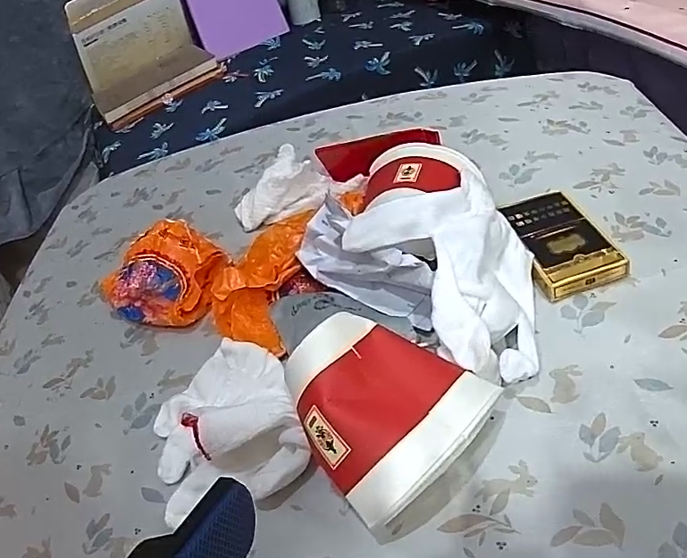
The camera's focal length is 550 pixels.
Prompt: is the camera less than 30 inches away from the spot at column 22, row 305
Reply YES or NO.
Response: YES

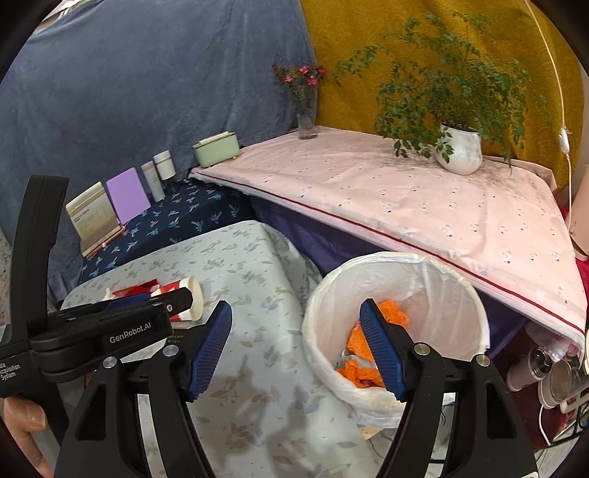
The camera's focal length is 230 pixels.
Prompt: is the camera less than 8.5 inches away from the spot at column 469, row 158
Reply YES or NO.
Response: NO

